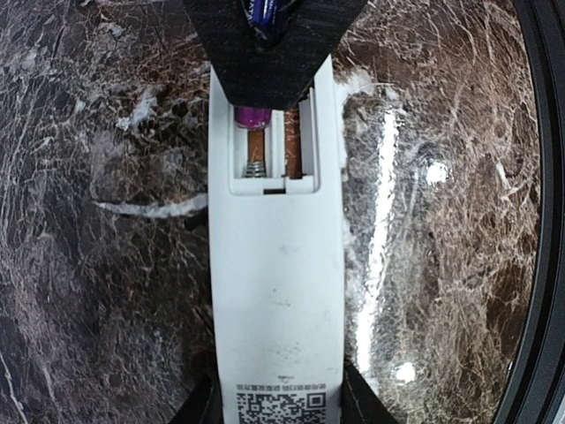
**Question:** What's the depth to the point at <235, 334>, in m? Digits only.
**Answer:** 0.076

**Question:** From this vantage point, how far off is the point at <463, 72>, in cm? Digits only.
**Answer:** 10.0

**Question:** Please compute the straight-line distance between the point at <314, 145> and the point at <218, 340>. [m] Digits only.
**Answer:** 0.059

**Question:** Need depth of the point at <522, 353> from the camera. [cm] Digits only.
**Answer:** 9.5

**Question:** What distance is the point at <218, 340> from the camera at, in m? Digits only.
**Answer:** 0.076

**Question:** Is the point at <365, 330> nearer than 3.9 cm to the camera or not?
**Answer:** No.

